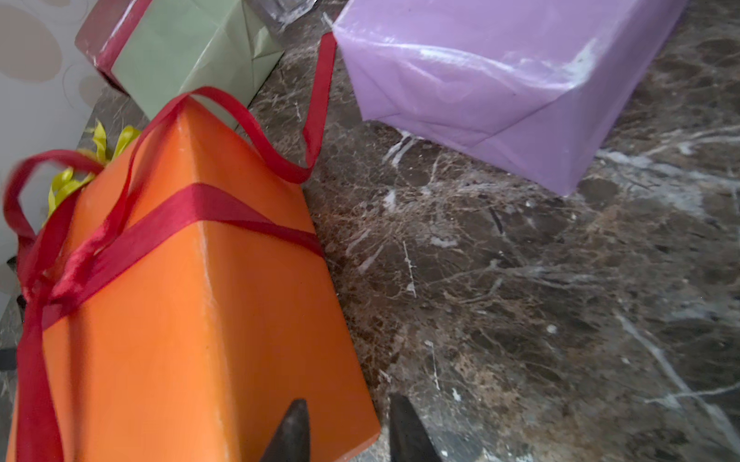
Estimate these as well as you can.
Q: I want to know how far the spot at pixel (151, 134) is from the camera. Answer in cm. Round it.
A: The camera is 16 cm from the spot at pixel (151, 134).
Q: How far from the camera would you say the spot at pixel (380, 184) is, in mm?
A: About 225 mm from the camera.
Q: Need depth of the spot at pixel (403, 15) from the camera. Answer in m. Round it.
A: The depth is 0.15 m.
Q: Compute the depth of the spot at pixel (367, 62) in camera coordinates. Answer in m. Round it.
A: Depth: 0.17 m.
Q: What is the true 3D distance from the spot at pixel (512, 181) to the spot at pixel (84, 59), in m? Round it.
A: 0.75 m or so.
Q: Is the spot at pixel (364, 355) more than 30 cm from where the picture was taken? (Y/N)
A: N.
